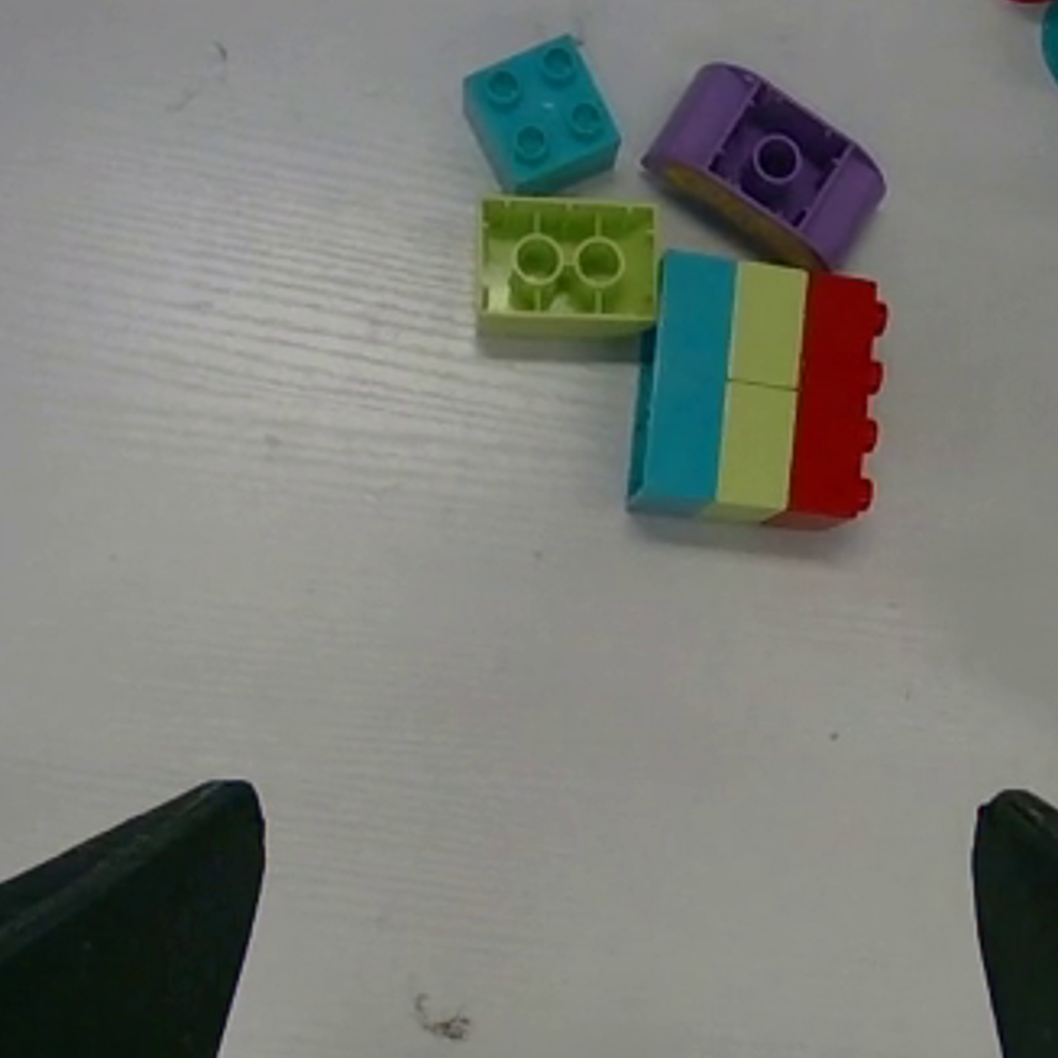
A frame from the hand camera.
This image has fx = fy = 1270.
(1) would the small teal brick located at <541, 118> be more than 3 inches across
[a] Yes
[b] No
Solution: b
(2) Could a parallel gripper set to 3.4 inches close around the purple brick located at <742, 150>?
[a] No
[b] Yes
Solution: b
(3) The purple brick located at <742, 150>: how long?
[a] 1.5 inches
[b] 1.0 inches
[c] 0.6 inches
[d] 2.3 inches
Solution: d
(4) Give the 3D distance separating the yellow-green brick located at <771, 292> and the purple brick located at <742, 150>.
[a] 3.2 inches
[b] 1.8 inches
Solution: b
